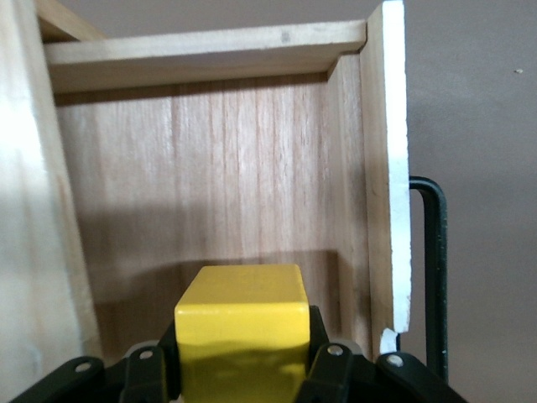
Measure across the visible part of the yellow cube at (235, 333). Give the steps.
Actual size ≈ 4.8 cm
Edges: (176, 333), (309, 333)
Size in the image = 309 - 176 = 133 px
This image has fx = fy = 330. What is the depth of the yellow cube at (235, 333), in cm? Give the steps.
Depth = focal length * actual size / size in the image = 330 * 4.8 / 133 = 11.9 cm
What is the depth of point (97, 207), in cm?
19.2
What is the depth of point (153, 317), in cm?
20.0
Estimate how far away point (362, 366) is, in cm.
11.2
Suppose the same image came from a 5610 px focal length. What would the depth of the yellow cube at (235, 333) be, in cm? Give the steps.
Depth = focal length * actual size / size in the image = 5610 * 4.8 / 133 = 202.5 cm
